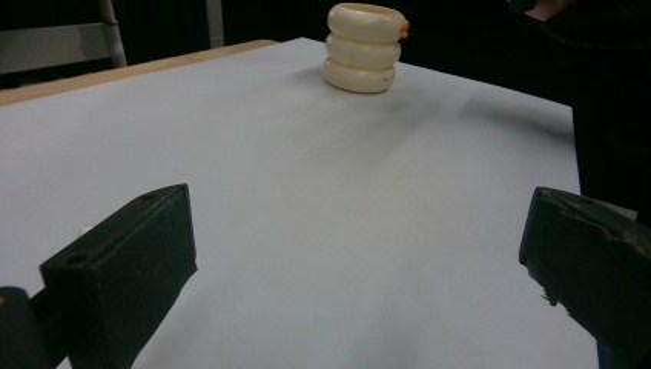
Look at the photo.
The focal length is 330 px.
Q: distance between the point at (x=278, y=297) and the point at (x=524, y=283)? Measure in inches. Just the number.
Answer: 5.9
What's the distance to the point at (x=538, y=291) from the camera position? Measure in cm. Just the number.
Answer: 20.0
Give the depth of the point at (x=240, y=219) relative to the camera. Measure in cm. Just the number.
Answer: 22.4
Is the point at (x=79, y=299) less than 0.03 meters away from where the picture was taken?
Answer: no
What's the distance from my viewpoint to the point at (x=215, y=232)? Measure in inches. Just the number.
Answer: 8.3
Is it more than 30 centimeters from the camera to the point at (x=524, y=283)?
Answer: no
